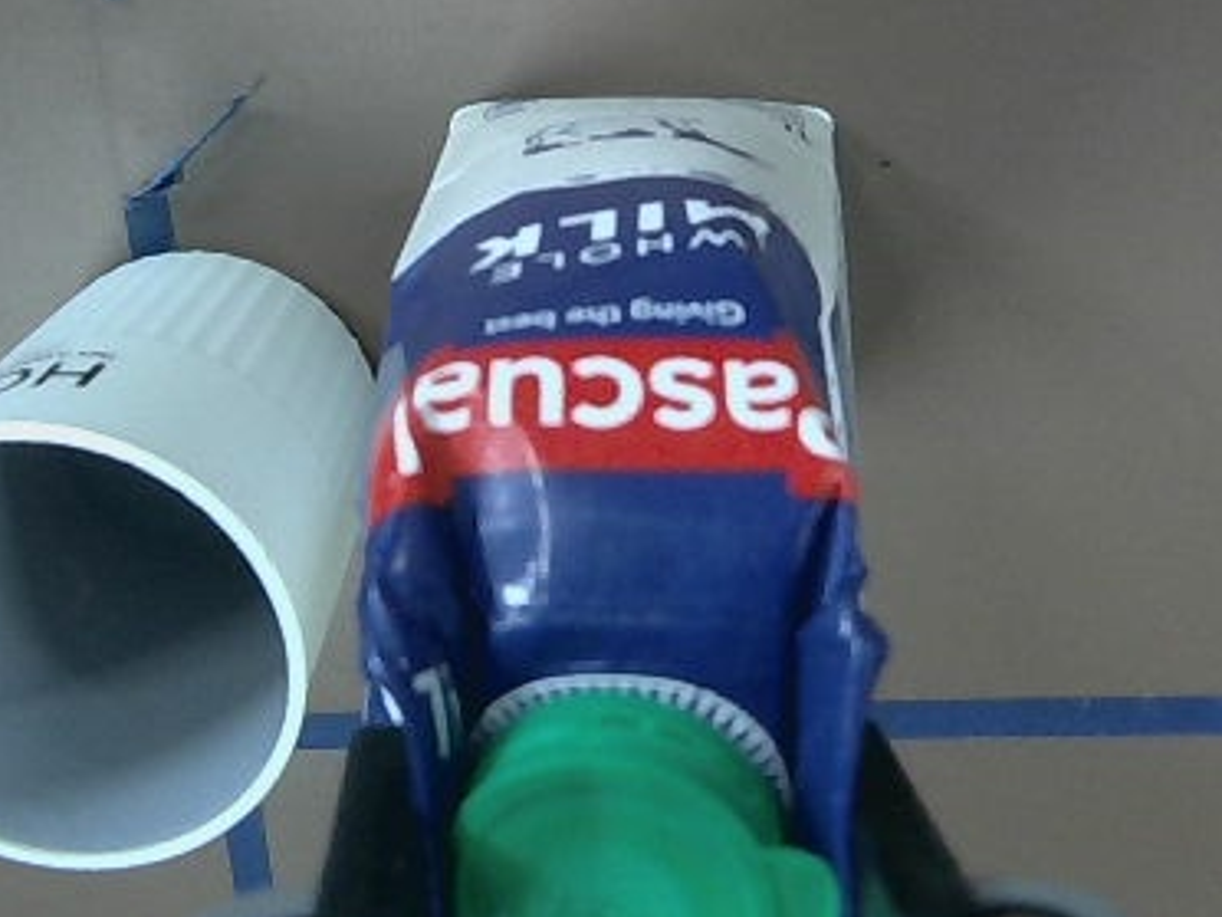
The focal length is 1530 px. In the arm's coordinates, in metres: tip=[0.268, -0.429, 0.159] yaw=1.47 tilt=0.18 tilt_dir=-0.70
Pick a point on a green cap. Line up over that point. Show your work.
Green cap: pixel (638, 912)
Going straight down, the gripper lands at: (615, 813)
Error right in the image ≈ 0.003 m
Error up in the image ≈ 0.009 m, after correcting for the viewing angle (in raw pixels, the point is below the landing spot)
Image right, in the arm's axes = (cos(yaw), sin(yaw)) = (cos(1.47), sin(1.47)) = (0.101, 0.995)
Image up, in the arm's axes = (-sin(yaw), cos(yaw)) = (-0.995, 0.101)
Move = error right × image right + error up × image up = 0.003 × (0.101, 0.995) + 0.009 × (-0.995, 0.101) = (-0.009, 0.004) m
Target = tip + move = (0.268, -0.429) + (-0.009, 0.004) = (0.259, -0.425) m
Length of the move = √((-0.009)² + 0.004²) = 0.010 m
Lined up to begin with (within 0.02 m)? 0.010 < 0.02, so yes
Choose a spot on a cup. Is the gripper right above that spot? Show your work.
Cup: pixel (70, 599)
Going straight down, the gripper lands at: (615, 813)
Error right in the image ≈ -0.116 m
Error up in the image ≈ -0.049 m, after correcting for the viewing angle (in raw pixels, the point is above the landing spot)
Image right, in the arm's axes = (cos(yaw), sin(yaw)) = (cos(1.47), sin(1.47)) = (0.101, 0.995)
Image up, in the arm's axes = (-sin(yaw), cos(yaw)) = (-0.995, 0.101)
Move = error right × image right + error up × image up = -0.116 × (0.101, 0.995) + (-0.049) × (-0.995, 0.101) = (0.037, -0.120) m
Target = tip + move = (0.268, -0.429) + (0.037, -0.120) = (0.305, -0.549) m
Length of the move = √(0.037² + (-0.120)²) = 0.126 m
Lined up (within 0.02 m)? 0.126 ≥ 0.02, so no
